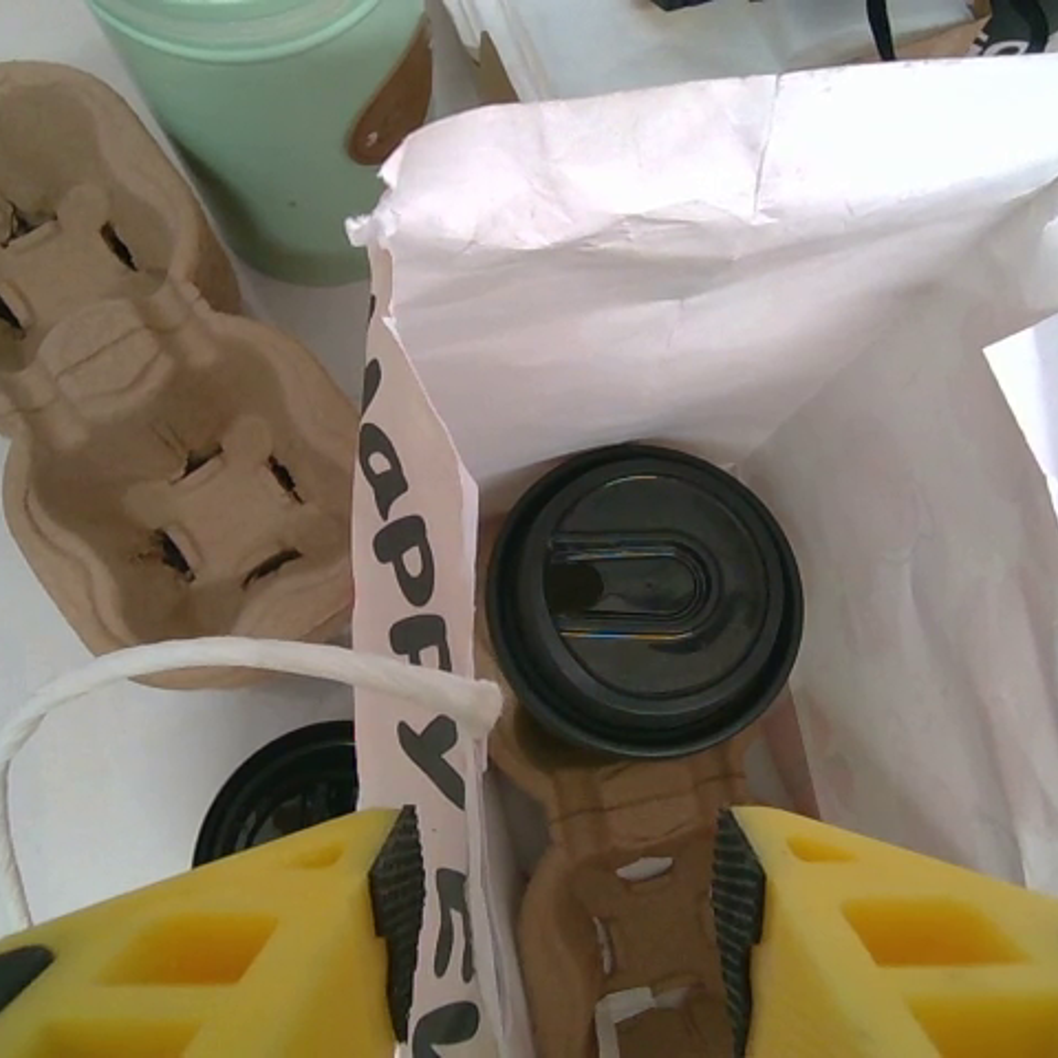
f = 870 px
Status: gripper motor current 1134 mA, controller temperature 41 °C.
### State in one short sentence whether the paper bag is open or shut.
The paper bag is open.

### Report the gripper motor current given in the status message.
1134 mA

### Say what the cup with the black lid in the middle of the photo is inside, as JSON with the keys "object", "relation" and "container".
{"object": "cup with black lid", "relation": "inside", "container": "paper bag"}

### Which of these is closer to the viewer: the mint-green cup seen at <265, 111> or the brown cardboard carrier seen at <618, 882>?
It looks like the mint-green cup is nearer.

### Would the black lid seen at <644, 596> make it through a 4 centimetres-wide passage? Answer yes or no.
No

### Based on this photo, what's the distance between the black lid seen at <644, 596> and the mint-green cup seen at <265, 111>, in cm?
It comes to 19.2 centimetres.

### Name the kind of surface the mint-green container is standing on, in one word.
Table

